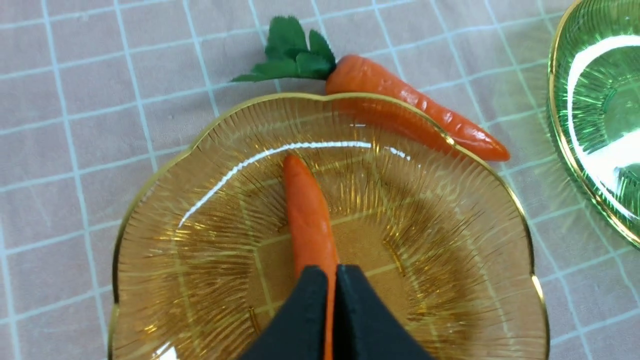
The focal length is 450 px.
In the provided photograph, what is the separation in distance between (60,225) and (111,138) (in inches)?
2.47

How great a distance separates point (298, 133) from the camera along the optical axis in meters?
0.283

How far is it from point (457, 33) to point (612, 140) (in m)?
0.140

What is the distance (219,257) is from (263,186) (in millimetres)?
50

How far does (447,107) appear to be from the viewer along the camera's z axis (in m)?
0.331

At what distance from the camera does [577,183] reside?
319 mm

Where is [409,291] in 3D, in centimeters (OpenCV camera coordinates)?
(5.6, 6.7, 28.5)

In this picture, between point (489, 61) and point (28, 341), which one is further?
point (489, 61)

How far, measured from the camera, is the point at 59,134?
292mm

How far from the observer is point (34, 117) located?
0.964 feet

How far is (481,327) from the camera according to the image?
281 millimetres

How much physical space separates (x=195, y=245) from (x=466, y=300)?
6.74 inches

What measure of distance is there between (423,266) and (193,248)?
0.143m

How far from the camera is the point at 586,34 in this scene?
35.4cm

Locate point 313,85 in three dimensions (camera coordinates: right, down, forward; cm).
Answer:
(-0.6, -7.1, 31.8)

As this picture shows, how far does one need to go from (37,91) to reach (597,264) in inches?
15.60

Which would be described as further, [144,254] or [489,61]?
[489,61]

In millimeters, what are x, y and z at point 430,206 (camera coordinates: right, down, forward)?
(71, 14, 296)

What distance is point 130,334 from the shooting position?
236 millimetres

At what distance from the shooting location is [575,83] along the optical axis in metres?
0.344

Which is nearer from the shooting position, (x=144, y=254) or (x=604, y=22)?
(x=144, y=254)
